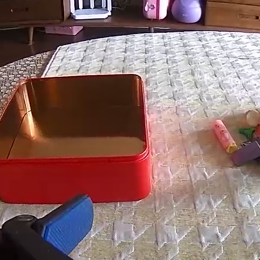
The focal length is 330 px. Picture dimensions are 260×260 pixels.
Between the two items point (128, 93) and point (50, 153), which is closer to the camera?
point (50, 153)

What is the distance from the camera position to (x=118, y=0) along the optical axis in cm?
203.7

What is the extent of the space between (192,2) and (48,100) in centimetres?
147.7

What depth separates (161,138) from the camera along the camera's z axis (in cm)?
44.2

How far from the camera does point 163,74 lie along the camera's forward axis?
1.959 ft

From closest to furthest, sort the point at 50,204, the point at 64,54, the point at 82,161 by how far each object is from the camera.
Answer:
1. the point at 82,161
2. the point at 50,204
3. the point at 64,54

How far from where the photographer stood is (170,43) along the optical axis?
28.06 inches

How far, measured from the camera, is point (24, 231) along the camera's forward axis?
9.2cm

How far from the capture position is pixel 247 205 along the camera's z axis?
0.33 meters

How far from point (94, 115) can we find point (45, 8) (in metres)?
1.60

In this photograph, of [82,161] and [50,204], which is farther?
[50,204]

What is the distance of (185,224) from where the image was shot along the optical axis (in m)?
0.32

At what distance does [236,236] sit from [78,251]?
158mm

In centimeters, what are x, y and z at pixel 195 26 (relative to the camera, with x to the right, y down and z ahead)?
(36.3, -59.4, 177.4)

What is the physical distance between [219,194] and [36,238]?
29.6cm

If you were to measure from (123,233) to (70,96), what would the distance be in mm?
237

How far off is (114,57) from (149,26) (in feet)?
4.11

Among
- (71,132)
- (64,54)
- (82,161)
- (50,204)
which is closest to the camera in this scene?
(82,161)

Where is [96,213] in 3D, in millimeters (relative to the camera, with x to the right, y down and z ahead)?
(-38, 88, 344)

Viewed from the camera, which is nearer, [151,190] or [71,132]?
[151,190]

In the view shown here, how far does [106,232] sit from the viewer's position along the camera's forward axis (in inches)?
12.69

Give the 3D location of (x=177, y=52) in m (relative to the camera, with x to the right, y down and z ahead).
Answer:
(0.098, -0.162, 0.671)

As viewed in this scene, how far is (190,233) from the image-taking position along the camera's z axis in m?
0.31
